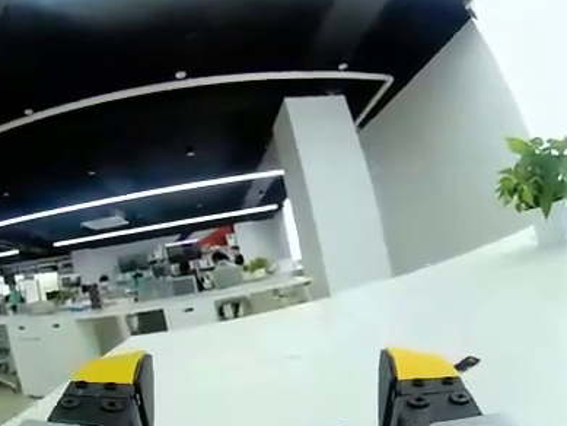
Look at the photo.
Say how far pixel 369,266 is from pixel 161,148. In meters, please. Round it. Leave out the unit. 2.64
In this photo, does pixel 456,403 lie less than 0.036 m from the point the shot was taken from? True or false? false
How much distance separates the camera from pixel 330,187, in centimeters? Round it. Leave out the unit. 287
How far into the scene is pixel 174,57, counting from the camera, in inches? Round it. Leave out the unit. 83
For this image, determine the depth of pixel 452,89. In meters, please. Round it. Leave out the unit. 2.29
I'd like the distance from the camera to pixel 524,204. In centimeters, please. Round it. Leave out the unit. 77
